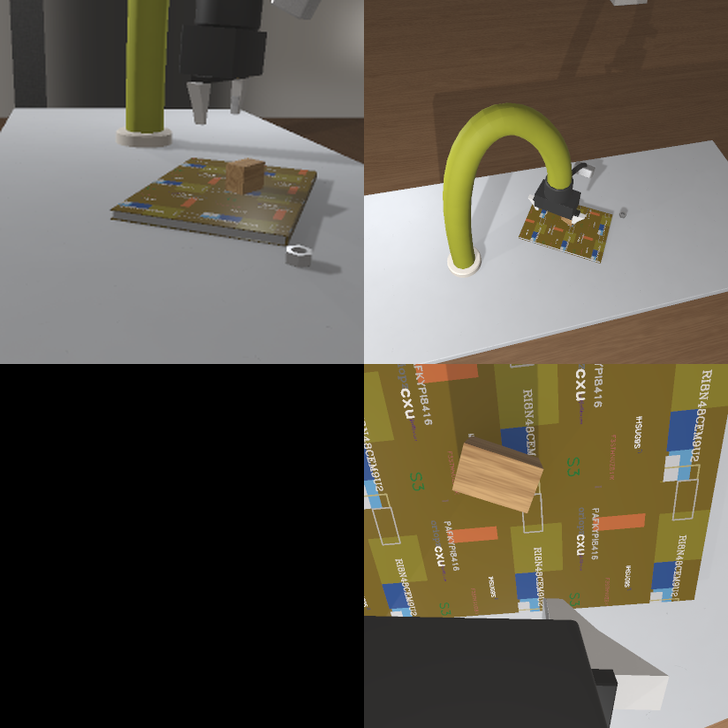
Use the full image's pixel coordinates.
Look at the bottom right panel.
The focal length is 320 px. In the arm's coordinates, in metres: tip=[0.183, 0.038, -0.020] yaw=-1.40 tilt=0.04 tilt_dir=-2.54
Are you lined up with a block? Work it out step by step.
Block: pixel (498, 474)
Spot straight below the gripper: (452, 539)
Gap right in the picture ≈ 0.029 m
Gap up in the picture ≈ 0.047 m
Picture right, in the arm's axes = (cos(yaw), sin(yaw)) = (cos(-1.40), sin(-1.40)) = (0.170, -0.985)
Picture up, in the arm's axes = (-sin(yaw), cos(yaw)) = (0.985, 0.170)
Move = gap right × picture right + gap up × picture up = 0.029 × (0.170, -0.985) + 0.047 × (0.985, 0.170) = (0.051, -0.021) m
Target = tip + move = (0.183, 0.038) + (0.051, -0.021) = (0.234, 0.017) m
Distance to move = √(0.051² + (-0.021)²) = 0.055 m
Lined up (within 0.02 m)? 0.055 ≥ 0.02, so no
